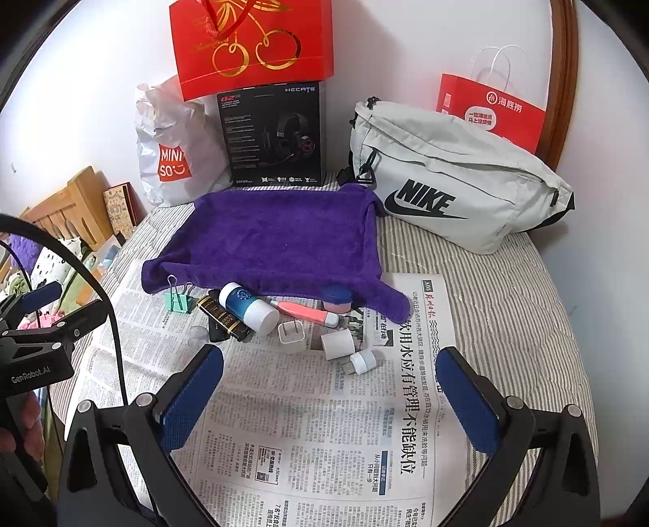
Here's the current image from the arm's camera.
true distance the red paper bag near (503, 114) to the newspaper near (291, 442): 625 mm
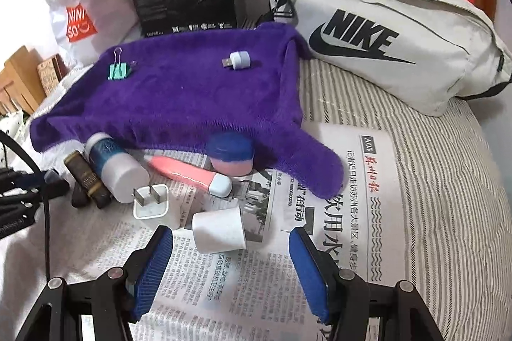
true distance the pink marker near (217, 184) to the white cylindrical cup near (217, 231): 45 mm
